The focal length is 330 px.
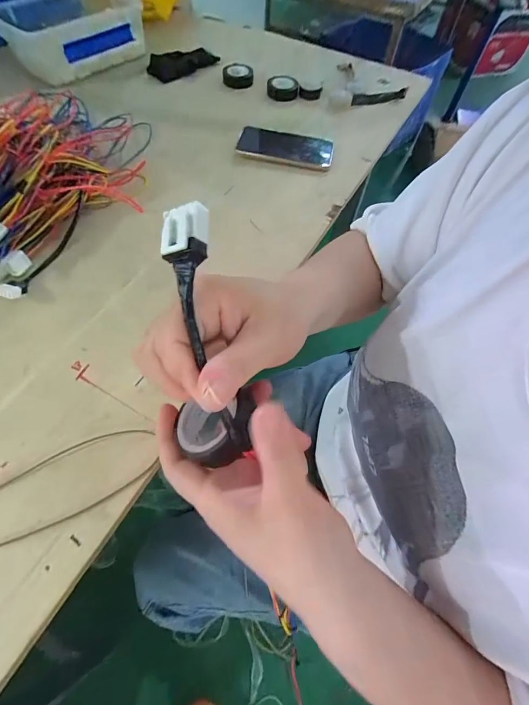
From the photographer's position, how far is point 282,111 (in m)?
0.66

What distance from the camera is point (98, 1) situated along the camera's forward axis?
0.73m

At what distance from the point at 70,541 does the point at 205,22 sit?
1.12 metres

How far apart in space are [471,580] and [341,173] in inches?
22.19

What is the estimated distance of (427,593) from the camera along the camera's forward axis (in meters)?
0.25

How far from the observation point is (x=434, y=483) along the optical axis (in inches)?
8.73

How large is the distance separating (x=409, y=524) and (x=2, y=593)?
1.060 feet

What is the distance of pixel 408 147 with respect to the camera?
1858 millimetres

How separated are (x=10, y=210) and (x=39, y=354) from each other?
19.3cm

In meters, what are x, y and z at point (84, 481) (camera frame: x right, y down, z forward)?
(-0.166, 0.120, 0.306)

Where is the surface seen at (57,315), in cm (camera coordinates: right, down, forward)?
(-24.7, -4.4, 39.3)

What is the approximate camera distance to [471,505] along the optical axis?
20.0cm

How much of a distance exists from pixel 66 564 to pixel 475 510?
0.31m

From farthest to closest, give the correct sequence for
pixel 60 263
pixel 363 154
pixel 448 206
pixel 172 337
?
pixel 363 154 → pixel 60 263 → pixel 448 206 → pixel 172 337

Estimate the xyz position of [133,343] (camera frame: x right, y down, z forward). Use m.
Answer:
(-0.151, -0.011, 0.380)

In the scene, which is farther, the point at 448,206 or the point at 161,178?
the point at 161,178

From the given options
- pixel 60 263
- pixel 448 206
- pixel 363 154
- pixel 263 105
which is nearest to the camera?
pixel 448 206

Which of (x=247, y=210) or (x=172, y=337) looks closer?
(x=172, y=337)

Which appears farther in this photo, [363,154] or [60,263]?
[363,154]

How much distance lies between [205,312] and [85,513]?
24.2 cm

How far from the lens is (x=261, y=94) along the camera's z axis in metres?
0.69

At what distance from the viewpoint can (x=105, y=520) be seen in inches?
11.48

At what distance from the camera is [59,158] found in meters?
0.43
